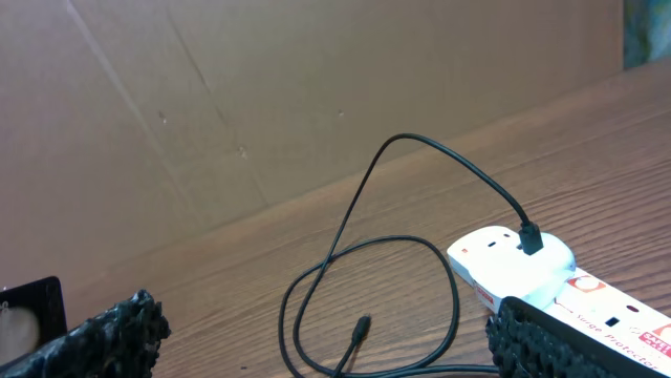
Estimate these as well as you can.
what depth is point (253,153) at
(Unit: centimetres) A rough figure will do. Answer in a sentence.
The z-distance from the camera to point (253,153) is 62 cm.
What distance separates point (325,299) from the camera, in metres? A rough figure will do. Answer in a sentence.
Point (325,299) lies at roughly 0.37 m from the camera.
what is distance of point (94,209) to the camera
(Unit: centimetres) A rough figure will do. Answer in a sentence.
In this image, the depth of point (94,209) is roughly 66 cm.
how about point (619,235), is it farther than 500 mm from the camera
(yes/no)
no
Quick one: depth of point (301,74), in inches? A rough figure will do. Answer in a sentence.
The z-distance from the camera to point (301,74) is 22 in.
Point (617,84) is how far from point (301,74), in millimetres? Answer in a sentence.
In the real scene, point (301,74) and point (617,84) are separated by 504 mm, point to point.
